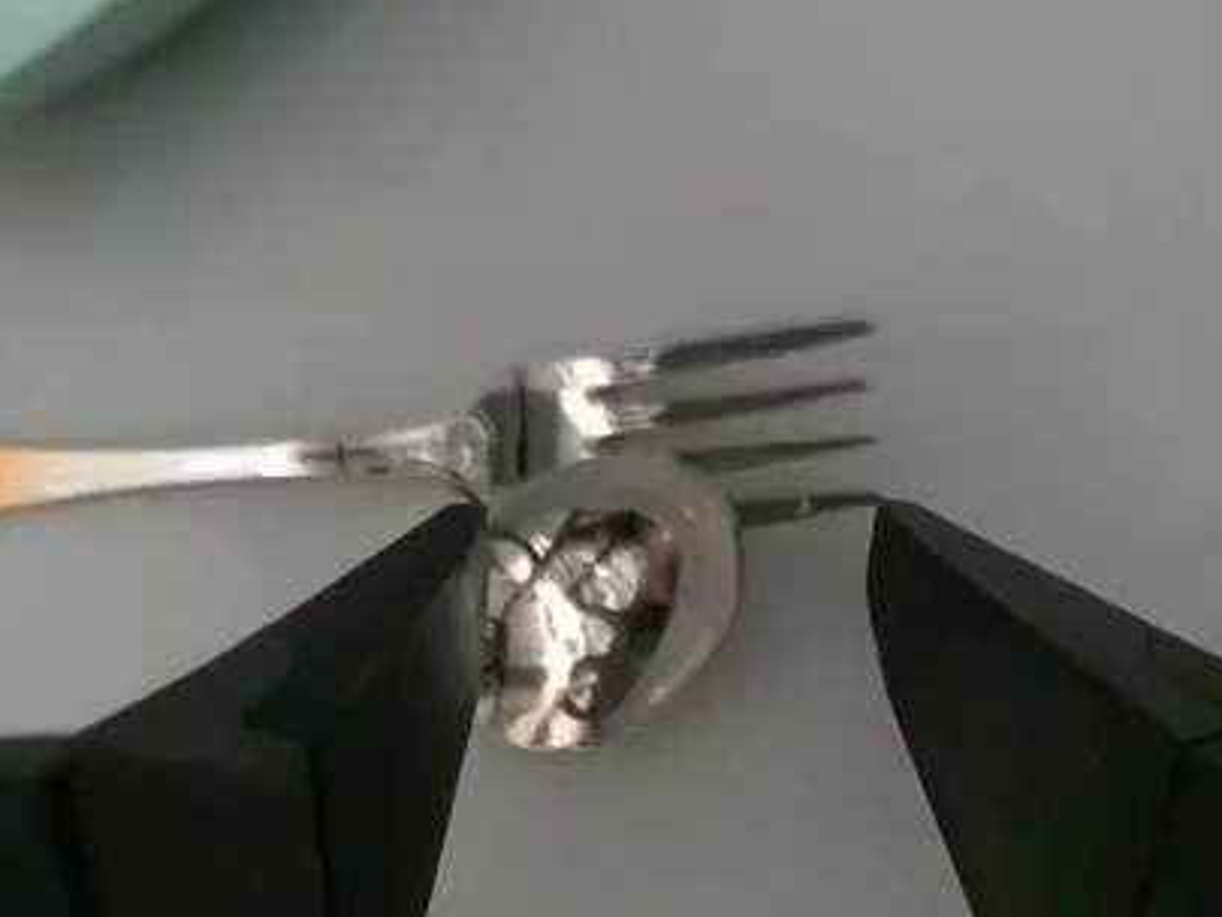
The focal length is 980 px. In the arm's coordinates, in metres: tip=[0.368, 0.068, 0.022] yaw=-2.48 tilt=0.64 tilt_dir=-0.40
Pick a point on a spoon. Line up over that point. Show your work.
Spoon: pixel (614, 538)
Where the gripper would land: (714, 550)
Gap right in the picture ≈ -0.012 m
Gap up in the picture ≈ 0.001 m
Picture right, in the arm's axes = (cos(yaw), sin(yaw)) = (cos(-2.48), sin(-2.48)) = (-0.789, -0.614)
Picture up, in the arm's axes = (-sin(yaw), cos(yaw)) = (0.614, -0.789)
Move = gap right · picture right + gap up · picture up = -0.012 · (-0.789, -0.614) + 0.001 · (0.614, -0.789) = (0.010, 0.007) m
Goal = tip + move = (0.368, 0.068) + (0.010, 0.007) = (0.378, 0.075) m
Length of the move = √(0.010² + 0.007²) = 0.012 m
Lined up before moving (within 0.02 m)? 0.012 < 0.02, so yes
